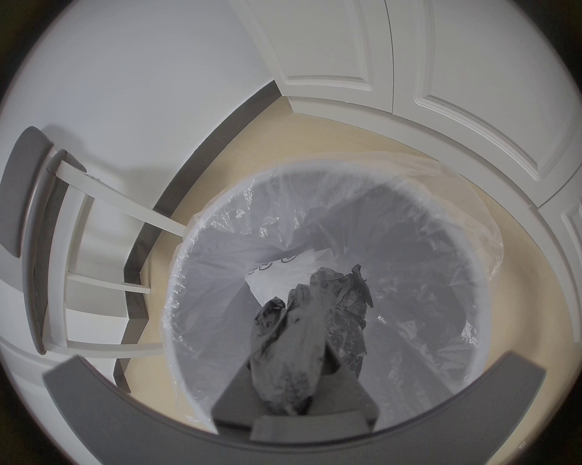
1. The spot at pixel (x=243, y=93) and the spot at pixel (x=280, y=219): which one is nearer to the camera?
the spot at pixel (x=280, y=219)
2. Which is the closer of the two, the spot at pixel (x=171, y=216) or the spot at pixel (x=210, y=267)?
the spot at pixel (x=210, y=267)
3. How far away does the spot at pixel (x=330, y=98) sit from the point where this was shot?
356 mm
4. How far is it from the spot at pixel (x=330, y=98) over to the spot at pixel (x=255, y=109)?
434 mm
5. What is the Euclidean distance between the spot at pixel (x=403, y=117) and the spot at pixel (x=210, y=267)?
457 mm
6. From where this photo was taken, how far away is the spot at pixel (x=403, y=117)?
254 mm
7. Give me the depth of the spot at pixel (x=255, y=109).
617 mm
